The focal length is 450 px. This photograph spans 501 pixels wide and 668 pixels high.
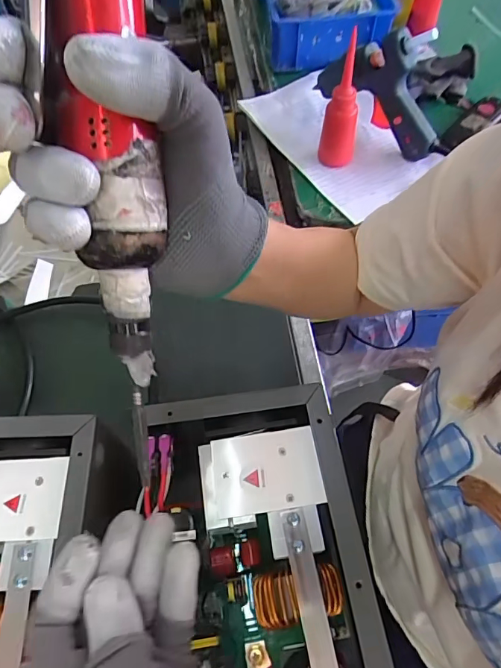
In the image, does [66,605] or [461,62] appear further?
[461,62]

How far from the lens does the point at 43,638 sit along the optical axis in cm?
19.9

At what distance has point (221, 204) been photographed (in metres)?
0.198

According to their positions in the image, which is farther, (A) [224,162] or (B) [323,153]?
(B) [323,153]

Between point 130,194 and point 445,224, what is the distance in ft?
0.680

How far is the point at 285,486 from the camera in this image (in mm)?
297

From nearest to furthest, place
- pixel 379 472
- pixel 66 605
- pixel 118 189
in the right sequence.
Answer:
1. pixel 118 189
2. pixel 66 605
3. pixel 379 472

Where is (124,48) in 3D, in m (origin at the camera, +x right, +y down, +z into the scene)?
(-0.042, -0.094, 0.149)

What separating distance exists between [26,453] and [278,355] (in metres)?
0.288

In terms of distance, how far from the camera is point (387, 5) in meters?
0.703

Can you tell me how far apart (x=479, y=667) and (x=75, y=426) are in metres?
0.338

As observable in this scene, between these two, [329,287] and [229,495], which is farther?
[329,287]

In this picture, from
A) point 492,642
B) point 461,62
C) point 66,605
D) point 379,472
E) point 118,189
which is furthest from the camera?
point 461,62

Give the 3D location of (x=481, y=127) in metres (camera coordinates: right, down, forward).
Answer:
(0.325, -0.292, 0.639)

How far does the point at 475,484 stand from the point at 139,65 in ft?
0.960

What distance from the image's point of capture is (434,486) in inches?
12.50

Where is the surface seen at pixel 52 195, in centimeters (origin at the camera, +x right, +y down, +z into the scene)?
(-7.1, -4.9, 16.2)

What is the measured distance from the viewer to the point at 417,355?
3.479 ft

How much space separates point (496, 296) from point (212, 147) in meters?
0.181

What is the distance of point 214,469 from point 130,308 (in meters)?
0.154

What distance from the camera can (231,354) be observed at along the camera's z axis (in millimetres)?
517

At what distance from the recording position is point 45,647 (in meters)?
0.196

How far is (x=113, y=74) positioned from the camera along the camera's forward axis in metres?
0.148
